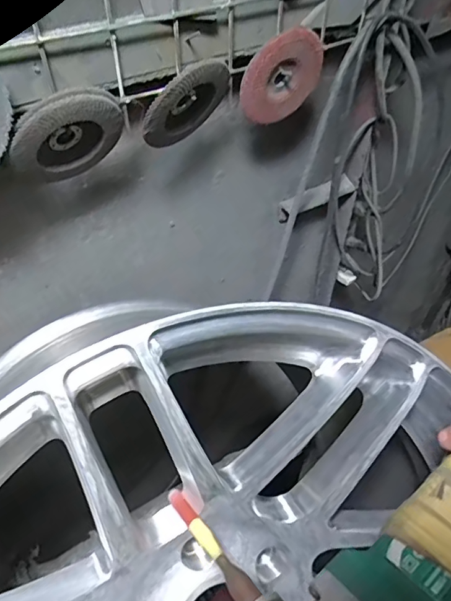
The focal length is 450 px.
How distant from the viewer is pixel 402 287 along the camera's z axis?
4.140 feet

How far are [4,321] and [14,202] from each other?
150 millimetres

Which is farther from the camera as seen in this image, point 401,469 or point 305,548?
point 401,469

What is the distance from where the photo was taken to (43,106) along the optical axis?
31.5 centimetres

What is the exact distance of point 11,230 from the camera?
441 mm

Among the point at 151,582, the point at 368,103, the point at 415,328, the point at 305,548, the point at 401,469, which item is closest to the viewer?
the point at 151,582

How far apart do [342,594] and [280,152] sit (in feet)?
1.554

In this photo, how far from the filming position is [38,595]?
0.909ft

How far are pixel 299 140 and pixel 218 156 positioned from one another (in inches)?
4.41

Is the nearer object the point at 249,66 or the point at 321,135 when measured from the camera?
the point at 249,66

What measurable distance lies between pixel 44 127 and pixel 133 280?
0.265 m

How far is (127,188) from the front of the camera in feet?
1.589

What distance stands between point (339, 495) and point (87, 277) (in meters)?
0.357

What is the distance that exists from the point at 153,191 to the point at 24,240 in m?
0.146

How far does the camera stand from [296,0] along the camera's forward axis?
0.406 m

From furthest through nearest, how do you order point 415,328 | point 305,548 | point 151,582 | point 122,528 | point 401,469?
point 415,328
point 401,469
point 305,548
point 151,582
point 122,528

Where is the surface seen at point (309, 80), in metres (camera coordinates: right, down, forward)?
(0.083, -0.217, 0.448)

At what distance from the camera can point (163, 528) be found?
1.090 ft

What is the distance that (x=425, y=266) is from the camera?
47.15 inches

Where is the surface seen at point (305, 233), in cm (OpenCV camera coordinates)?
(12.3, -10.3, 69.2)

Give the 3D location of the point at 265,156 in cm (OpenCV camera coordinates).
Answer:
(4.9, -17.6, 55.2)

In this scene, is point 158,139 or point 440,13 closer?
point 158,139

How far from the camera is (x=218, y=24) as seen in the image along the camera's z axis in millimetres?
383
